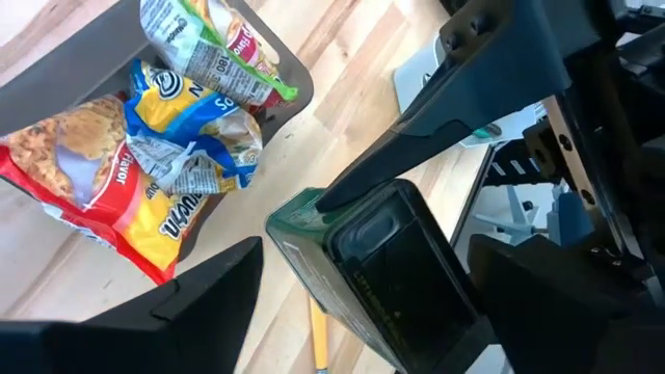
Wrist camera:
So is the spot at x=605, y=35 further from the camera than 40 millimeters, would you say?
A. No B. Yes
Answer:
B.
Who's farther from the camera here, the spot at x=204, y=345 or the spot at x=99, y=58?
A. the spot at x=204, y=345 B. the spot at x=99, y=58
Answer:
B.
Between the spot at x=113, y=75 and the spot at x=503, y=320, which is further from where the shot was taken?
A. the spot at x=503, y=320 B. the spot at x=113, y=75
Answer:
B.
